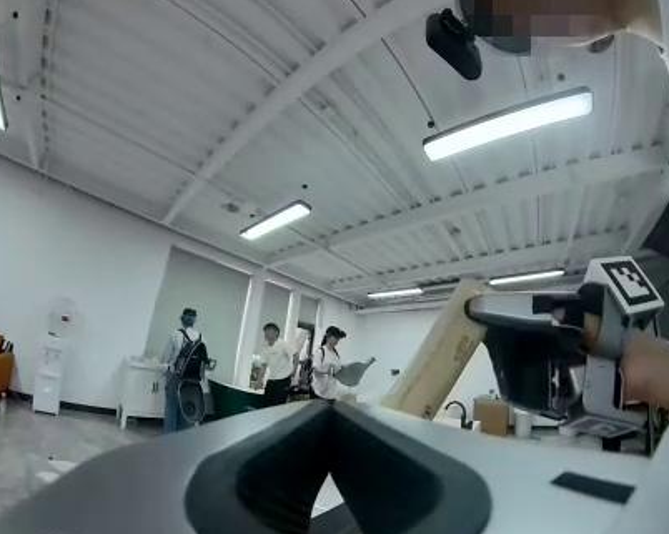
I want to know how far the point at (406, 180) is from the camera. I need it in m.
2.44 m
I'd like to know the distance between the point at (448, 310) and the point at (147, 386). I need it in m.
3.41 m
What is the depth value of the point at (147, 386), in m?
2.33 m
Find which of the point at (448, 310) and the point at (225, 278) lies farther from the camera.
The point at (225, 278)
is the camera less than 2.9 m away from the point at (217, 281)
No
